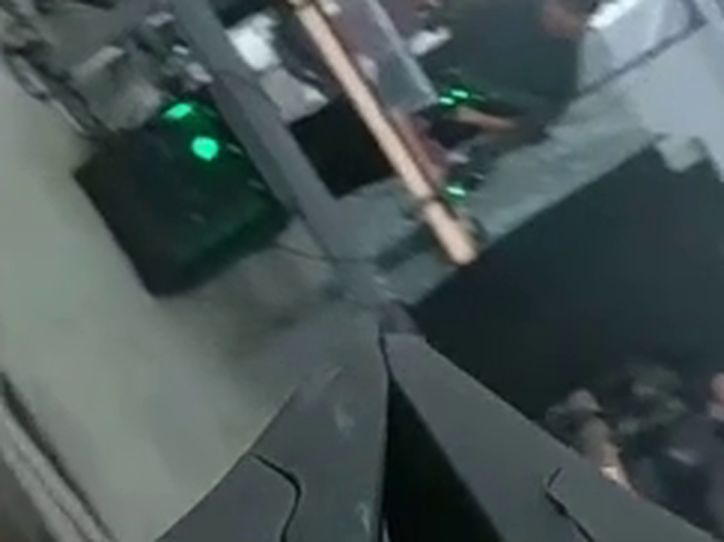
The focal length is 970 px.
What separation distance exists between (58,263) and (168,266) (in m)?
0.449

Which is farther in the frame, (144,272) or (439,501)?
(144,272)

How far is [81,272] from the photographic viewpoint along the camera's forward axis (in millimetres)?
2597

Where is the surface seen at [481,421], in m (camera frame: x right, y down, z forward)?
(0.010, 0.012, 0.084)

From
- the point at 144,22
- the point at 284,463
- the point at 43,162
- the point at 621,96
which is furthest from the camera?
the point at 621,96

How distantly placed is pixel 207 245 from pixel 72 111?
700mm

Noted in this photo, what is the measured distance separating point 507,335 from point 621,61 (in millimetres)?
1146

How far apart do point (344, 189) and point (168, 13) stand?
83.2cm

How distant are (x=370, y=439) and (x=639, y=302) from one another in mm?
3934

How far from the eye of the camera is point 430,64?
336.5 centimetres

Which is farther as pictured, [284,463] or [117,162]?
[117,162]

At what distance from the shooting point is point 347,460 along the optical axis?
7.5 centimetres

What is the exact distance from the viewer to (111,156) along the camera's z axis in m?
2.869

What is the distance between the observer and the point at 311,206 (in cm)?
301.4

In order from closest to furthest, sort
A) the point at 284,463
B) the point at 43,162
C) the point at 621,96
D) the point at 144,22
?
1. the point at 284,463
2. the point at 43,162
3. the point at 144,22
4. the point at 621,96

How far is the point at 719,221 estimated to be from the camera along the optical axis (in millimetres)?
3793

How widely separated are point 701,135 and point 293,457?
390.3 cm

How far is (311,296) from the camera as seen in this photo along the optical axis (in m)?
3.465

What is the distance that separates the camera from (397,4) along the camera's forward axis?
11.018 ft

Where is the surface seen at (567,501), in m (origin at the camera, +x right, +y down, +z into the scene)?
(0.014, 0.016, 0.069)

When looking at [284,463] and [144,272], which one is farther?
[144,272]

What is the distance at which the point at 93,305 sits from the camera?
8.450ft

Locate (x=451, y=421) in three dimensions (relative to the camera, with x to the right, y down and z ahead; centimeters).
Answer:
(0.7, 1.3, 8.4)
